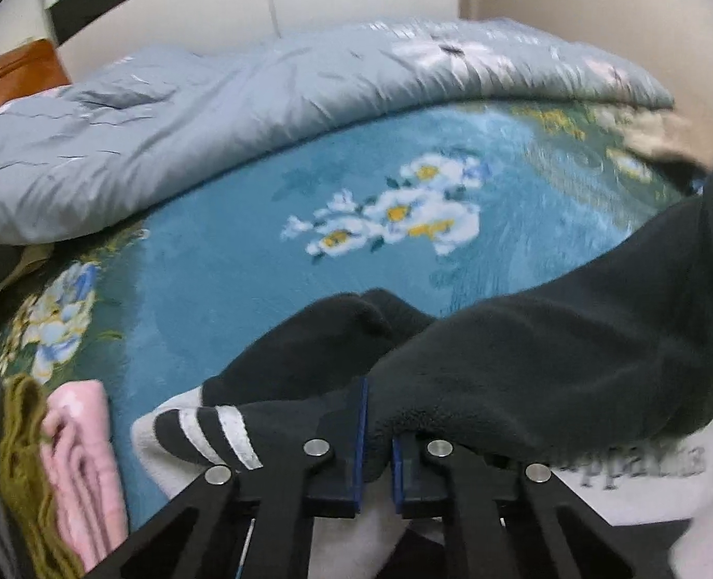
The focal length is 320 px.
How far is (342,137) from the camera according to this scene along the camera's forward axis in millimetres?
406

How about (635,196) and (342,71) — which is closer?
(635,196)

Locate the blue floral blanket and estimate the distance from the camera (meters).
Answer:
(243, 269), 0.285 meters

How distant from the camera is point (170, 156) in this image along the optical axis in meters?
0.358

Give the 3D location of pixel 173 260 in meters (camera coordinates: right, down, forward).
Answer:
(-0.202, -0.034, 0.309)

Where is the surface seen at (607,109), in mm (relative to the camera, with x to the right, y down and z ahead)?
(512, -385, 424)

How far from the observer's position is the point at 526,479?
5.9cm

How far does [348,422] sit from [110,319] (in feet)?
1.079

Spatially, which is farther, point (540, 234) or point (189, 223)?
point (189, 223)

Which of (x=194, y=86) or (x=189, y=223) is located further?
(x=194, y=86)

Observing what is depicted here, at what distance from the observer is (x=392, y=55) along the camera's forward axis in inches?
17.40

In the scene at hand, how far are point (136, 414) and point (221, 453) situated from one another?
6.64 inches

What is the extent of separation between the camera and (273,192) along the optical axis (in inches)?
13.85

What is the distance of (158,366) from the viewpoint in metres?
0.233

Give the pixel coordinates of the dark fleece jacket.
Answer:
[549,367]

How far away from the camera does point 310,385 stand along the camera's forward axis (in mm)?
180

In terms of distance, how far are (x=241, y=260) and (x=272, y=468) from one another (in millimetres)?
252

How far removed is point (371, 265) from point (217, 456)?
0.645 feet

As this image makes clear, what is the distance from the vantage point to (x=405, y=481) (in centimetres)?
6.9
